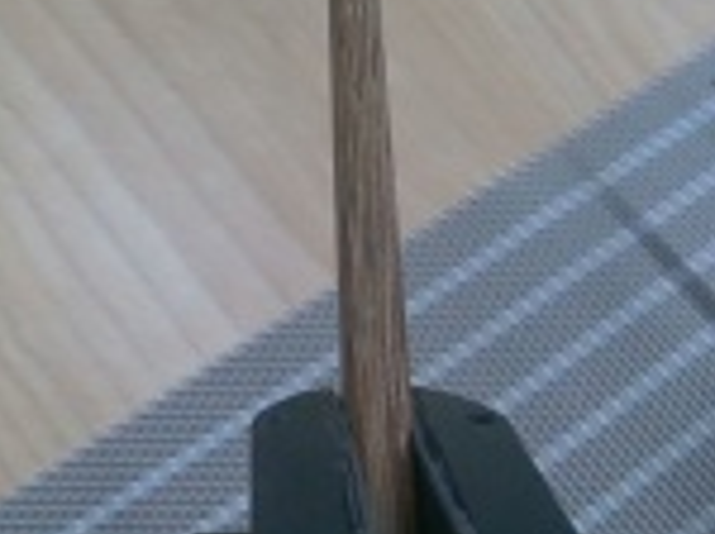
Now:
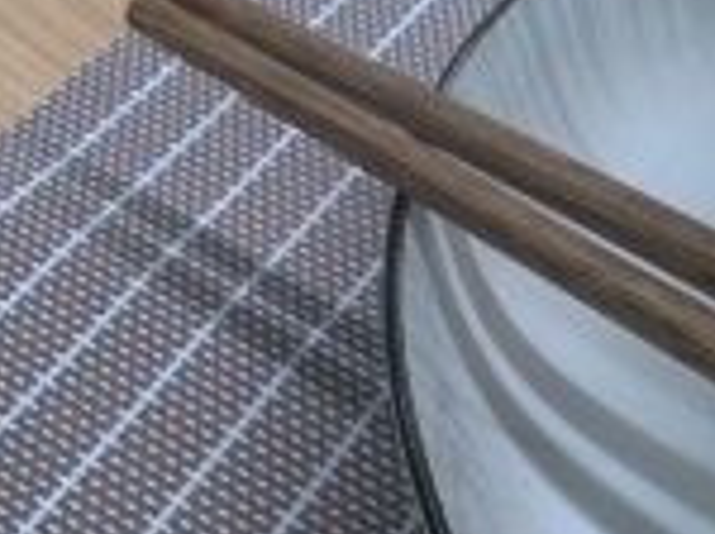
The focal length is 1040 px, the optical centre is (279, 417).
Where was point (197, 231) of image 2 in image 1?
[690, 272]
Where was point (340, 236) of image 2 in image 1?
out of view
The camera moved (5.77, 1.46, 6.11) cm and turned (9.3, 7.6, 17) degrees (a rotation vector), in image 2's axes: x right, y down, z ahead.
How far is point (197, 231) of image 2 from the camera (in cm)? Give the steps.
In image 1: (690, 272)
Lens distortion: small
Without the rotation = (690, 272) rotated by (-9.3, -7.6, -17) degrees = (502, 354)
Shift in x = 502 − 197 = 305 px
Pixels from centre = 502 − 279 = 223 px
Depth = (focal length × move right − pixels from centre × move ahead) ÷ shift = (1040 × 5.77 − 223 × 6.11) ÷ 305 = (6000.8 − 1362.53) ÷ 305 = 4638.27 ÷ 305 = 15.2 cm
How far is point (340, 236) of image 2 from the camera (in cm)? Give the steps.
In image 1: out of view, so can't triangulate
Depth by eye ≈ 15.4 cm
